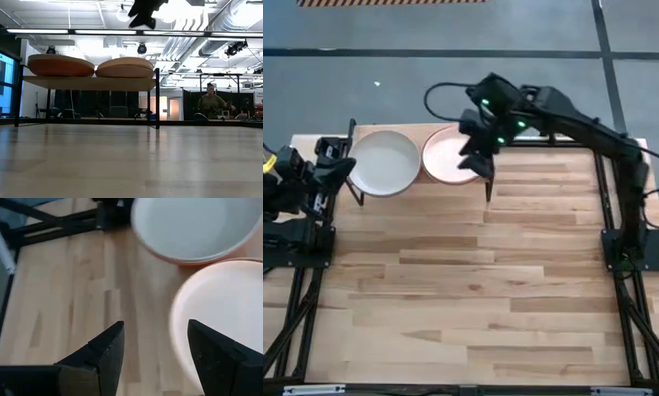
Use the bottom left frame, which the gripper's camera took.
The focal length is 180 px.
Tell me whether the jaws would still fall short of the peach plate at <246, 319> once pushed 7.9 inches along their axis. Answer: no
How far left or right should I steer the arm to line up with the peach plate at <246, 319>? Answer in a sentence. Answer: Relative to the jaws, the side-to-side position of the peach plate at <246, 319> is 13.0 centimeters to the right.
